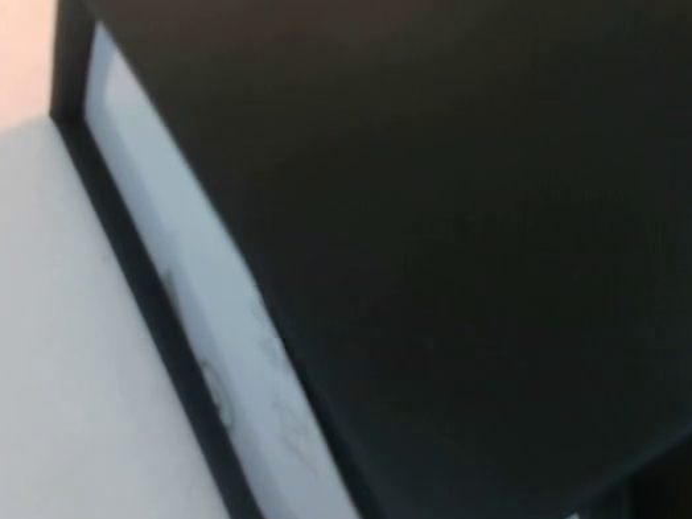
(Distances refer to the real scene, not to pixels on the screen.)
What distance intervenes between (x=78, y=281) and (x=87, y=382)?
15 mm

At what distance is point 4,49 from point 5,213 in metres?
0.03

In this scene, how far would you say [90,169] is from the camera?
0.12 metres

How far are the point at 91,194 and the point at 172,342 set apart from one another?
0.03 m

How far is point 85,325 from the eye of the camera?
4.49 inches

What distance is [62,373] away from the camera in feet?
0.37

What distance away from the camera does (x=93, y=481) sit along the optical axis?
4.29 inches

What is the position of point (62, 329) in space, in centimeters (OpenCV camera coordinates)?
(-4.0, 1.0, 11.3)

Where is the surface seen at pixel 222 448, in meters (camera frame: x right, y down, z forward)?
(-0.018, 0.027, 0.115)

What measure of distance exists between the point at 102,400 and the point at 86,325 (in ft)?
0.04

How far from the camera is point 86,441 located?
0.361ft

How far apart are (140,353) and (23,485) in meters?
0.02

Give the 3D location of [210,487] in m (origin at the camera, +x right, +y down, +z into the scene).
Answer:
(-0.019, 0.033, 0.113)

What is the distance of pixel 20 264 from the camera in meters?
0.11

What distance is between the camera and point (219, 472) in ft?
0.37

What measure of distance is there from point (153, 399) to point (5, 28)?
2.37 inches

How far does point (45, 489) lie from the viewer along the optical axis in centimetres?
10.7

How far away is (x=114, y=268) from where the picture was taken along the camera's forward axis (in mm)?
117
